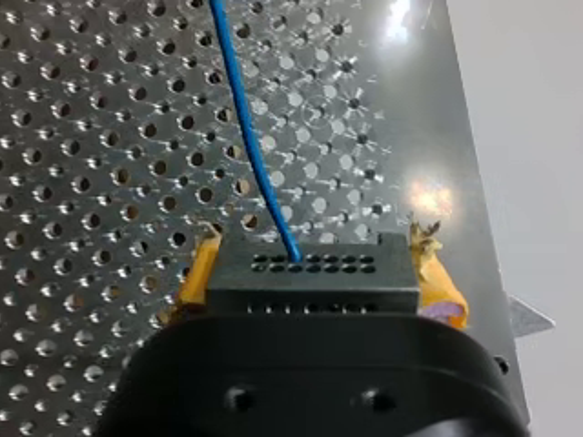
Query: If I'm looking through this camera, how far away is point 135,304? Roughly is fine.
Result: 0.32 meters
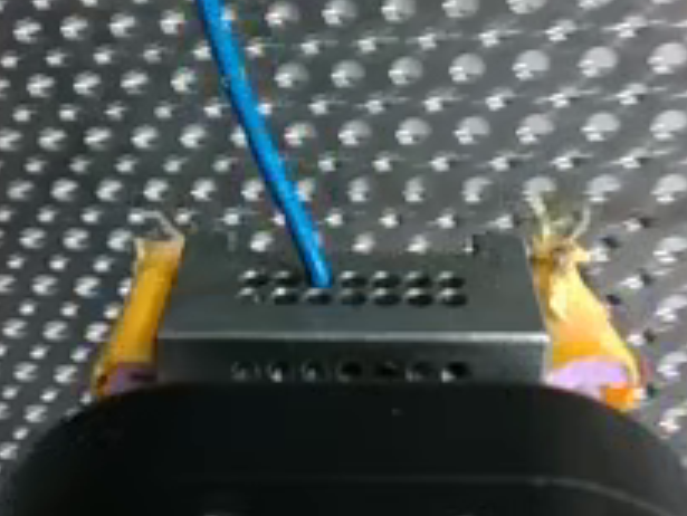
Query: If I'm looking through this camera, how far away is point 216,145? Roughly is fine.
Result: 0.36 meters
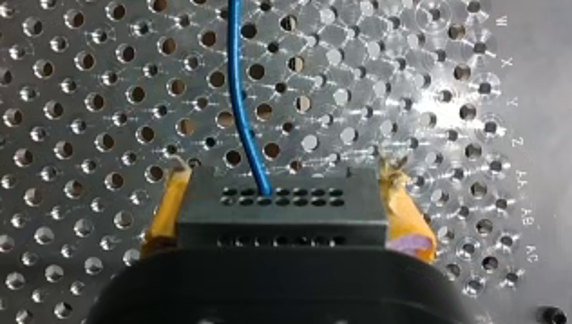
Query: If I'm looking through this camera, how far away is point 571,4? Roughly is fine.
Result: 0.29 meters
